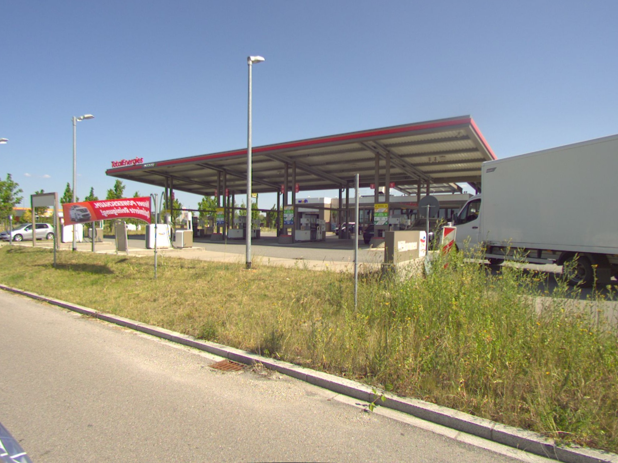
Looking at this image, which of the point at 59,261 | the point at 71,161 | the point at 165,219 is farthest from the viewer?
the point at 165,219

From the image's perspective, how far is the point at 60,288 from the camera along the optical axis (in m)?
9.82

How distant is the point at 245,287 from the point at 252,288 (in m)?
0.17

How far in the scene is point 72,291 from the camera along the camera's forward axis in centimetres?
913

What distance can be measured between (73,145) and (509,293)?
14.8m

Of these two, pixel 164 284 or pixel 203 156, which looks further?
pixel 203 156

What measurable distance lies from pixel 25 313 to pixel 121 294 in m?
1.76

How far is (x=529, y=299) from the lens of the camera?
15.3 ft

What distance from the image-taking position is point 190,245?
18035mm

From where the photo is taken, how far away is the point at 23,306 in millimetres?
7958

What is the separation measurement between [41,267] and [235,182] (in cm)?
2468

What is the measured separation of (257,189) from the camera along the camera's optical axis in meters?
40.4

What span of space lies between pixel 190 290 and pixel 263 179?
2732 centimetres

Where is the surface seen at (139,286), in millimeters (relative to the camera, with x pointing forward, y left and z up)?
(8994, 4036, -1257)

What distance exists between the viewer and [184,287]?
8.16 metres

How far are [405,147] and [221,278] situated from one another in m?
17.5

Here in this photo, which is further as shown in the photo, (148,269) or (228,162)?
(228,162)

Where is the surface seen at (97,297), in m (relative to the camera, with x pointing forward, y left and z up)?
(8.49, 4.78, -1.44)

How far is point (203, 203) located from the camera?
194 ft

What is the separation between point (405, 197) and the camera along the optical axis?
4587 cm

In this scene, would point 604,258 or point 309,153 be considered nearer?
point 604,258

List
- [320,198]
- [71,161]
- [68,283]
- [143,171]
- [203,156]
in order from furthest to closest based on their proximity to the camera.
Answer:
[320,198], [143,171], [203,156], [71,161], [68,283]

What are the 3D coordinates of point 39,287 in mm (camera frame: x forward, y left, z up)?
(10158, 7324, -1475)
